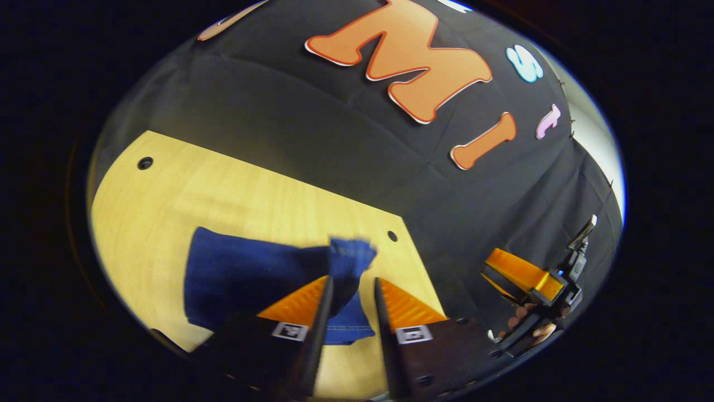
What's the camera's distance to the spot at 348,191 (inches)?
24.5
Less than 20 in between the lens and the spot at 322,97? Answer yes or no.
yes
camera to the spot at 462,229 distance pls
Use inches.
27.2
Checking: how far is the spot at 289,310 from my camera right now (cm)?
8.6
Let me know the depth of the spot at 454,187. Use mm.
631
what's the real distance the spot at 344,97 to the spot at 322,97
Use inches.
2.0
